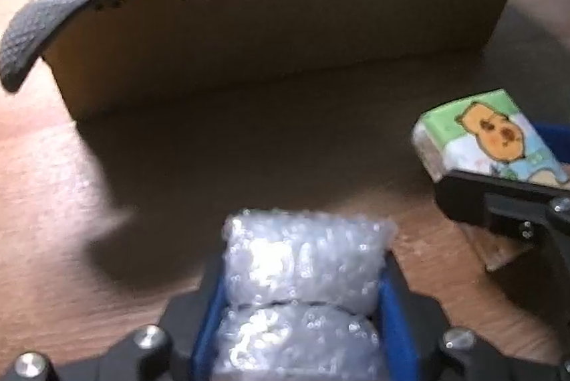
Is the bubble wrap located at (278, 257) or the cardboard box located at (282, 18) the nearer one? bubble wrap
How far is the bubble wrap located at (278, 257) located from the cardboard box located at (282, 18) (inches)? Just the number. 4.4
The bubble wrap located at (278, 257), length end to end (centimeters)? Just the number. 4.1
